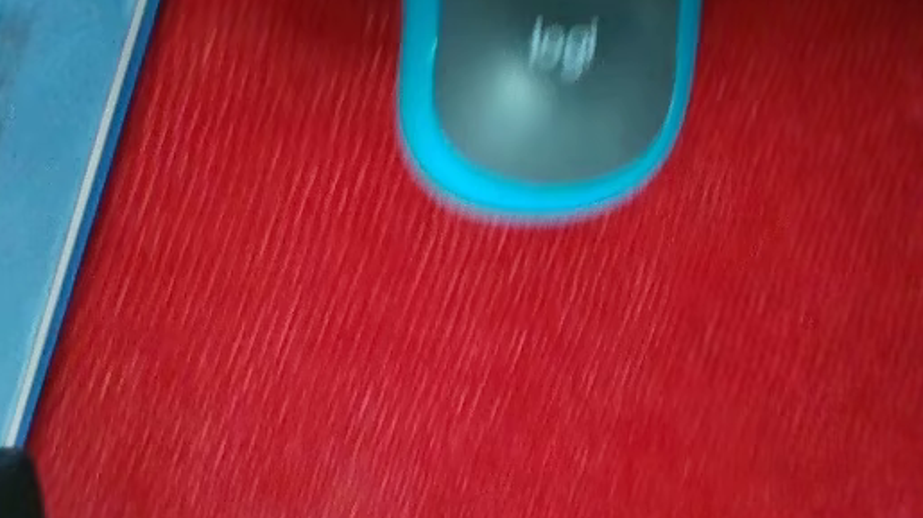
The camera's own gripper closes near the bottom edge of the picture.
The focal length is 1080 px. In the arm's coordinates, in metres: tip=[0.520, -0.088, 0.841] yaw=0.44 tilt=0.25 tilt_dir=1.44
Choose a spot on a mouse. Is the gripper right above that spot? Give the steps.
Mouse: pixel (554, 2)
Spot straight below the gripper: (405, 308)
Error right in the picture ~ 0.023 m
Error up in the picture ~ 0.059 m
Picture right, in the arm's axes = (cos(yaw), sin(yaw)) = (cos(0.44), sin(0.44)) = (0.905, 0.426)
Picture up, in the arm's axes = (-sin(yaw), cos(yaw)) = (-0.426, 0.905)
Move = error right * picture right + error up * picture up = 0.023 * (0.905, 0.426) + 0.059 * (-0.426, 0.905) = (-0.004, 0.063) m
Goal = tip + move = (0.520, -0.088) + (-0.004, 0.063) = (0.516, -0.025) m
Length of the move = sqrt((-0.004)**2 + 0.063**2) = 0.063 m
Lined up (within 0.02 m)? 0.063 >= 0.02, so no
